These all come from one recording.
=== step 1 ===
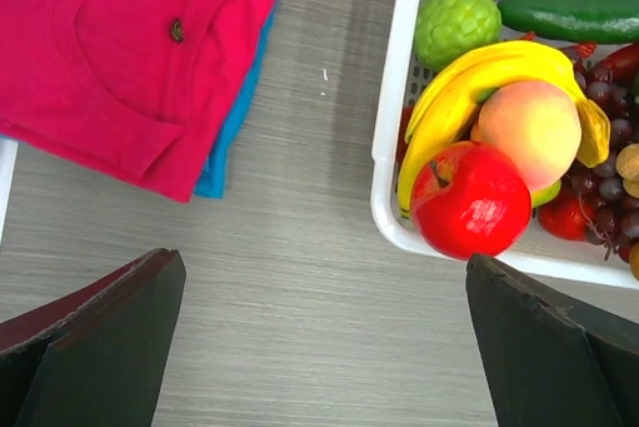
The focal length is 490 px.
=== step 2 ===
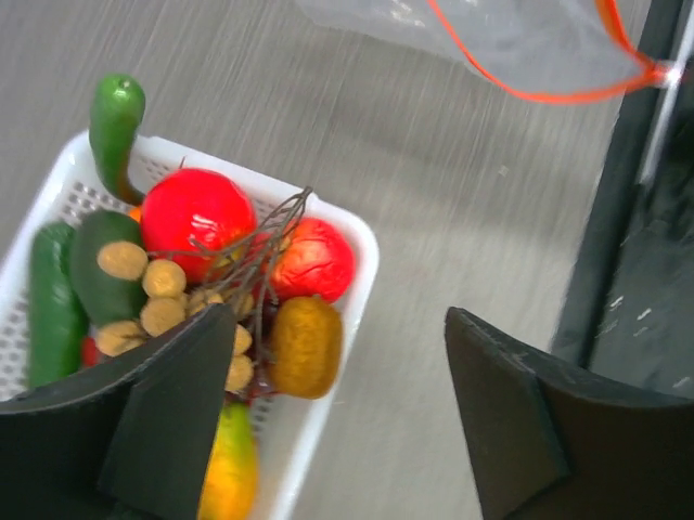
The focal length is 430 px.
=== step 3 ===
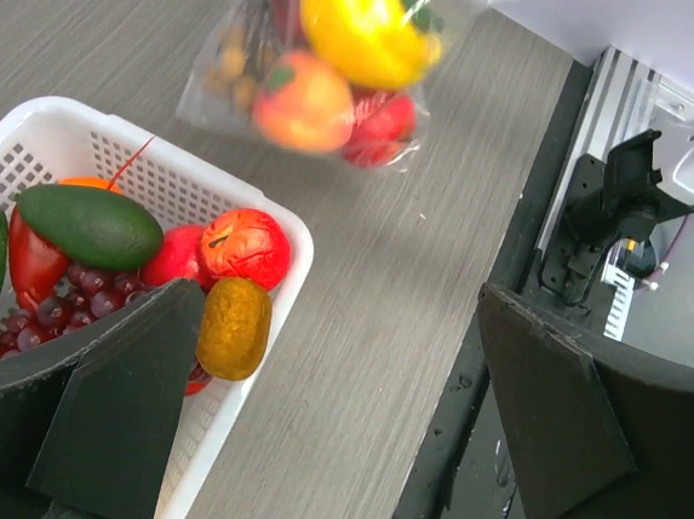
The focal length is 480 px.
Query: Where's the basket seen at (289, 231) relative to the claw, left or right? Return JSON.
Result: {"result": "left"}
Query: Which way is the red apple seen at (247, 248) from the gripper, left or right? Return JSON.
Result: {"result": "left"}
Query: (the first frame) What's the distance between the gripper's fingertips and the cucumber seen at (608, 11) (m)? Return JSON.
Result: {"result_m": 0.377}
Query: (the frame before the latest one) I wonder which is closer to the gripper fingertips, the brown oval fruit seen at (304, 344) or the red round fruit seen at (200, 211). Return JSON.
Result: {"result": "brown oval fruit"}
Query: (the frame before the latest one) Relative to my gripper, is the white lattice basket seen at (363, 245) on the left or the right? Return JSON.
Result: {"result": "right"}
